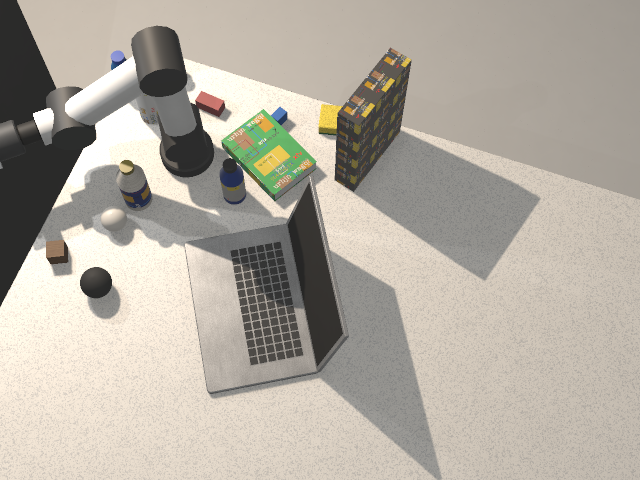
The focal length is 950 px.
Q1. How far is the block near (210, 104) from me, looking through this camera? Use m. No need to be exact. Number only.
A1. 2.2

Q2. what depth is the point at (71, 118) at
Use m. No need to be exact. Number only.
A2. 2.0

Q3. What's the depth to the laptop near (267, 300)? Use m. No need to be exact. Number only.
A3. 2.0

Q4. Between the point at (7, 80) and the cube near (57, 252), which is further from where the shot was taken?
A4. point at (7, 80)

